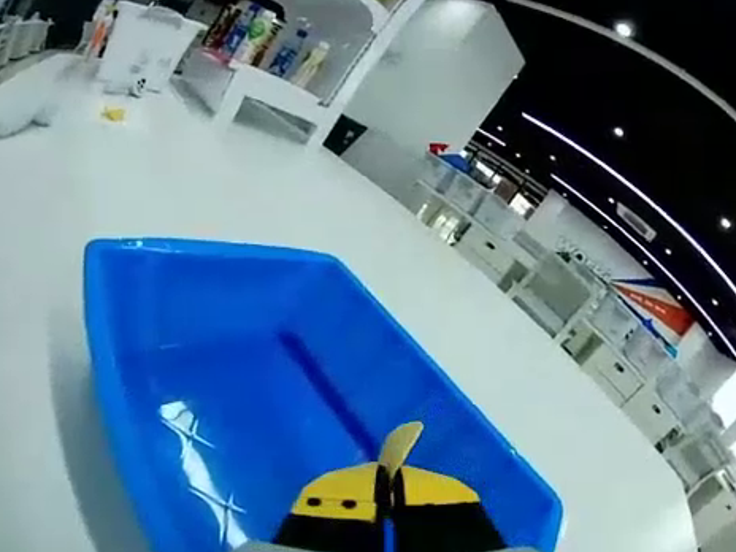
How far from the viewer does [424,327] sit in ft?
1.327

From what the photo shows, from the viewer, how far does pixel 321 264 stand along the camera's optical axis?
0.226 m

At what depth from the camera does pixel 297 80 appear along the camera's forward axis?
94.3cm

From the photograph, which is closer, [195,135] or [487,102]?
[195,135]

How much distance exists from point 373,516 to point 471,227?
232.4 cm

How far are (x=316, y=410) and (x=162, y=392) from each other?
10.1 centimetres

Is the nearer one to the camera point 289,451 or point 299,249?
point 289,451

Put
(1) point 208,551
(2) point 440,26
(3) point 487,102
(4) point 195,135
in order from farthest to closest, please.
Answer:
(3) point 487,102 > (2) point 440,26 > (4) point 195,135 > (1) point 208,551

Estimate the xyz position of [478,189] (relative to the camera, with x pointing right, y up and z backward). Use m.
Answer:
(0.802, 0.650, -2.324)

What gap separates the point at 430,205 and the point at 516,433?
7.884ft

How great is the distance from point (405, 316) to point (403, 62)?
2.786m

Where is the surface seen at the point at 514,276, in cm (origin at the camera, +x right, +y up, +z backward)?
(98.9, 0.7, -211.6)

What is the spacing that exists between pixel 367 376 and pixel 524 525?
13.5 centimetres

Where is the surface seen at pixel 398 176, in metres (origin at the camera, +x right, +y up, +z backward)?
(0.246, 0.817, -2.658)

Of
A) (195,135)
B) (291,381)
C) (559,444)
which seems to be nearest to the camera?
(291,381)

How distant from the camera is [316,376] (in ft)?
0.748

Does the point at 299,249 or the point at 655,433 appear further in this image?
the point at 655,433

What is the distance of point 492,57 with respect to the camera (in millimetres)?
2570

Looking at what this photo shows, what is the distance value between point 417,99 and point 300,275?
272.2 cm

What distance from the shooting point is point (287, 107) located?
89.0 cm

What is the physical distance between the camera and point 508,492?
0.145 metres

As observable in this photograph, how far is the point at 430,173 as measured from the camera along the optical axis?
8.295 feet

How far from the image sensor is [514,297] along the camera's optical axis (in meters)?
2.088
